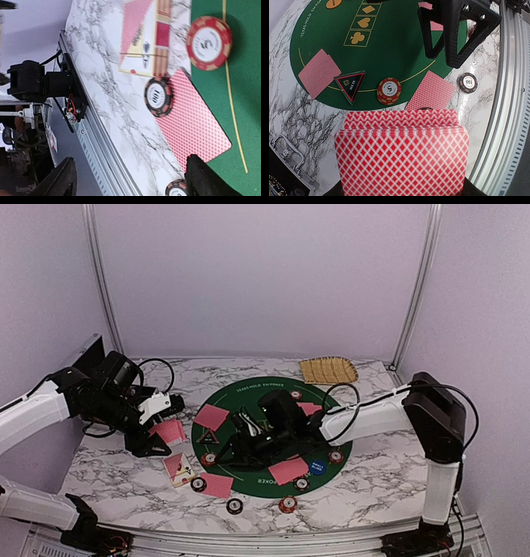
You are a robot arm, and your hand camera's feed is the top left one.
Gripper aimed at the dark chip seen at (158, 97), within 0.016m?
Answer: no
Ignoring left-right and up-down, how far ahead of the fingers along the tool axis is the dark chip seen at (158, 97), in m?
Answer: 0.097
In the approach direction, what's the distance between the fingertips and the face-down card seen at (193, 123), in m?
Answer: 0.061
